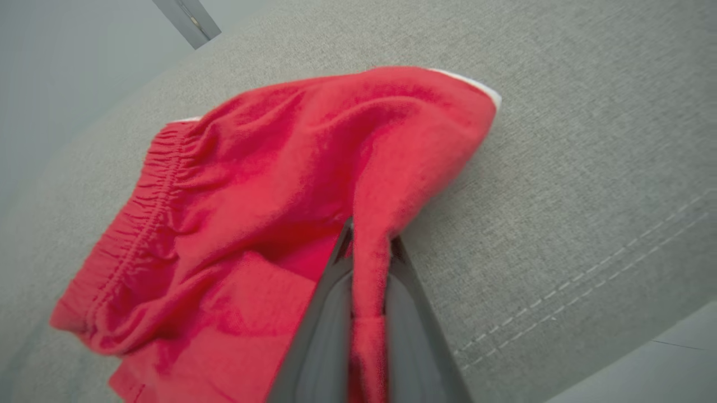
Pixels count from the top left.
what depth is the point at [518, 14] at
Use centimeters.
About 16.4 cm
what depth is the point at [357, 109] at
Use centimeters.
About 9.0 cm
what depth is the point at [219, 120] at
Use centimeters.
About 12.0 cm
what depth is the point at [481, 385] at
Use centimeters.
About 10.5 cm
